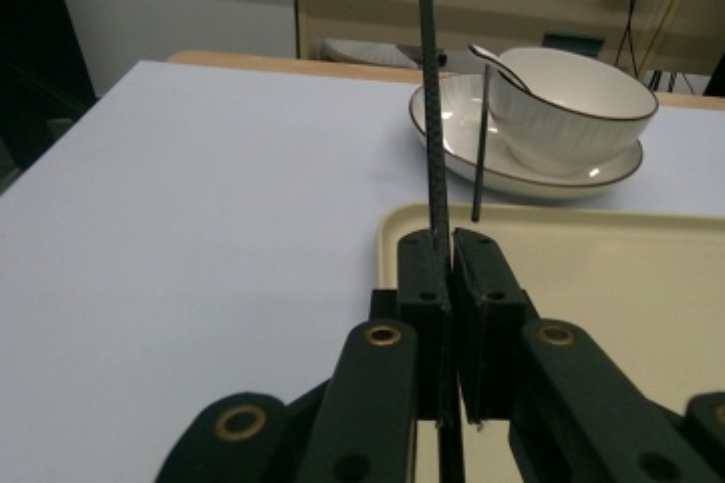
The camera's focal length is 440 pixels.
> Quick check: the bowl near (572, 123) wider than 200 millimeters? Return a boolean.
false
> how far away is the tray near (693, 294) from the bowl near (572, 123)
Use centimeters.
I'd say 12.5 centimeters.
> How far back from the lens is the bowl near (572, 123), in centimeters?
I'd estimate 26.9 centimeters.
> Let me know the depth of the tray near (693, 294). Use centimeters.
Estimated at 25.7 centimeters.
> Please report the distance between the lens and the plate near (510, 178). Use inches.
10.8 inches.
